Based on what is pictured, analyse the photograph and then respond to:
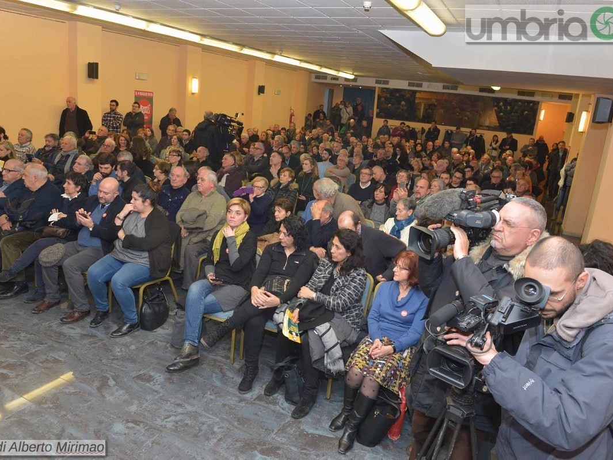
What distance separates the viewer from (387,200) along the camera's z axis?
6248mm

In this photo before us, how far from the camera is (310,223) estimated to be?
4.55m

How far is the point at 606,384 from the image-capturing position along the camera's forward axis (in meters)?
1.44

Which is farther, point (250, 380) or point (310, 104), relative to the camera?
point (310, 104)

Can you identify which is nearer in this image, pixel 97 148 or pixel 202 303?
pixel 202 303

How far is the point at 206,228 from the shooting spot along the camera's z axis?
4908 mm

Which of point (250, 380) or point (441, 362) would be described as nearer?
point (441, 362)

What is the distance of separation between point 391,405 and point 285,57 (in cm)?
1085

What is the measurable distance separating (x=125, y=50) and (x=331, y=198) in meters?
8.52

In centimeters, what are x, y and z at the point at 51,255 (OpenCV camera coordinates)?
(-239, 24, 439)

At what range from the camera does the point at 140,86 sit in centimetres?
1165

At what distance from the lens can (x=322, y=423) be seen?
10.6 feet

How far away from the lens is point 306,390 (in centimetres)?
336

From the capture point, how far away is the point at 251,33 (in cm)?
847

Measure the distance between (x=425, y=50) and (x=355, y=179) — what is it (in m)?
2.28

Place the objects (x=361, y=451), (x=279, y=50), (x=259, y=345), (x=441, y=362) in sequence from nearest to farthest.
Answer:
(x=441, y=362)
(x=361, y=451)
(x=259, y=345)
(x=279, y=50)

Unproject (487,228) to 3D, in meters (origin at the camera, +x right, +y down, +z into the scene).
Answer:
(0.80, -0.01, 2.07)

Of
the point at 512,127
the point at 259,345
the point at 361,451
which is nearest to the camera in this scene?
the point at 361,451

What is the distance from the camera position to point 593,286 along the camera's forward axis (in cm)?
159

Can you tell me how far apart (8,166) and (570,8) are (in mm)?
5823

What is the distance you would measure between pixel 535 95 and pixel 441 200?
16.8 m

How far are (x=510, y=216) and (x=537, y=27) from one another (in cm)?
458

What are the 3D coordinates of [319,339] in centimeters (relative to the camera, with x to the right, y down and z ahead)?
(9, 76, 328)
